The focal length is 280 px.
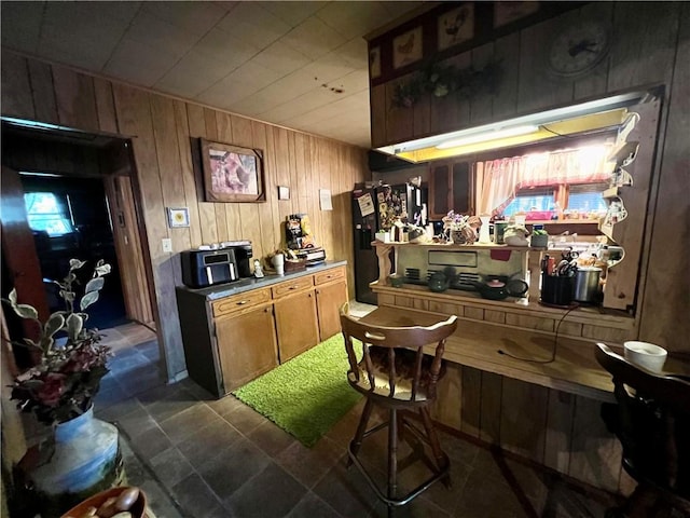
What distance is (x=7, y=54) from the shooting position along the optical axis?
1680mm

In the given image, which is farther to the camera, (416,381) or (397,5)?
(397,5)

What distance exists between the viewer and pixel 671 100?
110 cm

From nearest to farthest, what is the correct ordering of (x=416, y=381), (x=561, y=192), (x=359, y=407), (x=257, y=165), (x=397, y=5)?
(x=416, y=381), (x=397, y=5), (x=359, y=407), (x=257, y=165), (x=561, y=192)

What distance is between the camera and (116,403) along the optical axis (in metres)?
2.24

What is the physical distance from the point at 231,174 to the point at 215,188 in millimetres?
233

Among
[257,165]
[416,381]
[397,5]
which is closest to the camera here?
[416,381]

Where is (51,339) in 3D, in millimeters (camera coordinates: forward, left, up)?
(1016, 1079, -295)

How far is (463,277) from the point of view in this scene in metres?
1.89

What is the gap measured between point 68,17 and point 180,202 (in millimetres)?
1307

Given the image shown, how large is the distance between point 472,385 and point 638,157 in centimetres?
139

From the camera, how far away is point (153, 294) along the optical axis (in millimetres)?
2418

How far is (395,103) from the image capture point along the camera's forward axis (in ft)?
5.53

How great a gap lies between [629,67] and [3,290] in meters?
4.83

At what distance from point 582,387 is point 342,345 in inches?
88.5

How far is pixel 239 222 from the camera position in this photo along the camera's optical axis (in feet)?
9.65

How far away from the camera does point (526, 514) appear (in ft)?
4.23

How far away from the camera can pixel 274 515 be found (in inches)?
53.1

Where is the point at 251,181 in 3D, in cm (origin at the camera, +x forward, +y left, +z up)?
(298, 101, 83)

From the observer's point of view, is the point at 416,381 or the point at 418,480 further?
the point at 418,480

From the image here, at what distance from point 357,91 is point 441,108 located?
1.16m

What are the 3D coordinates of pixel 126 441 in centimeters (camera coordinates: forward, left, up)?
(179, 142, -119)

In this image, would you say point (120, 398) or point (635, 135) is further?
point (120, 398)
